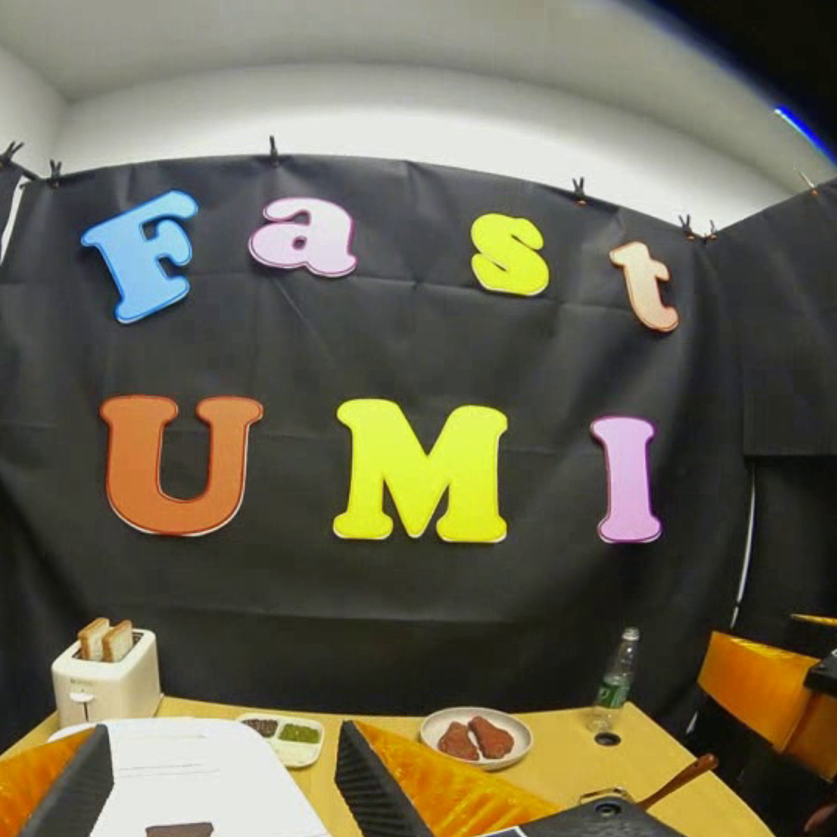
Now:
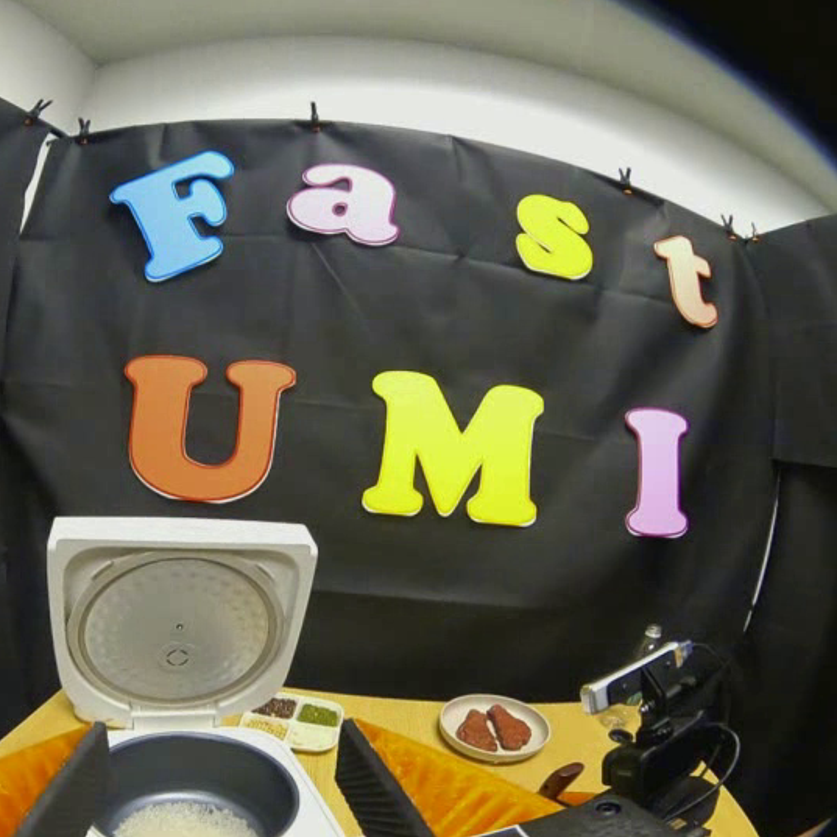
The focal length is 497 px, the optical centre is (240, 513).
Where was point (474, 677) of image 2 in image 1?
[453, 691]
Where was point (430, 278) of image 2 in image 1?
[390, 305]
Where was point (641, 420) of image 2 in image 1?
[606, 429]
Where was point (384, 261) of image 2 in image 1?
[343, 291]
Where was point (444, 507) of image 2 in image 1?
[414, 528]
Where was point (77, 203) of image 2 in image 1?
[50, 246]
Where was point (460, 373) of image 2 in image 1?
[423, 396]
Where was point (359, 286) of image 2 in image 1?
[320, 317]
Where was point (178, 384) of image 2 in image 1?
[151, 422]
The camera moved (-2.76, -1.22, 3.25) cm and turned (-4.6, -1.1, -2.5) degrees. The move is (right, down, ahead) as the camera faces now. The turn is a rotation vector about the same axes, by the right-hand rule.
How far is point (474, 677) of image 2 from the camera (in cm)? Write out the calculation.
In image 1: (453, 691)
Lens distortion: too large to triangulate
Depth by eye ≈ 85.5 cm
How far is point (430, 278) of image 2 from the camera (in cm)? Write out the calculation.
In image 1: (390, 305)
Lens distortion: too large to triangulate
Depth by eye ≈ 79.3 cm
